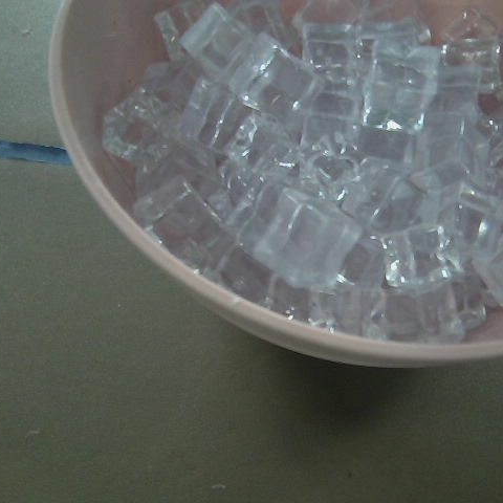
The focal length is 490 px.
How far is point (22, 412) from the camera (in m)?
0.187
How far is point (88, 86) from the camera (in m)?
0.153
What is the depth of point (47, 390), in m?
0.191
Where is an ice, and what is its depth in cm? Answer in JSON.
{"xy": [217, 41], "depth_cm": 18.3}
